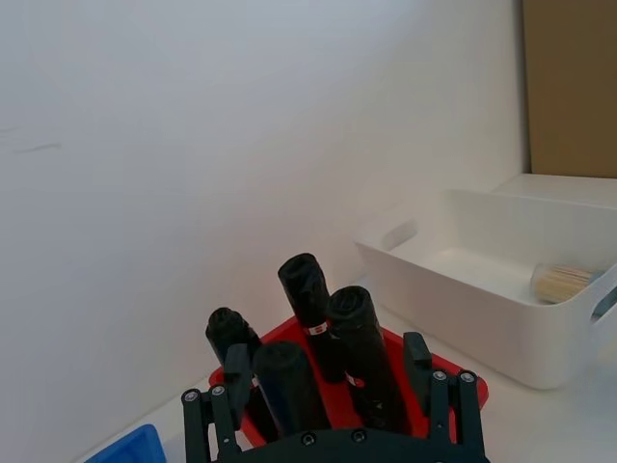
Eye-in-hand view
**Question:** How far off is the tub located at (564,282) from point (74,392)? If it isn't there, say "none".
**Answer:** About 587 millimeters.

**Question:** How far does the camera sit from point (140,321)?
**Answer:** It's 467 millimeters away.

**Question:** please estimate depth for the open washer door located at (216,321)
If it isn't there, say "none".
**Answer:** none

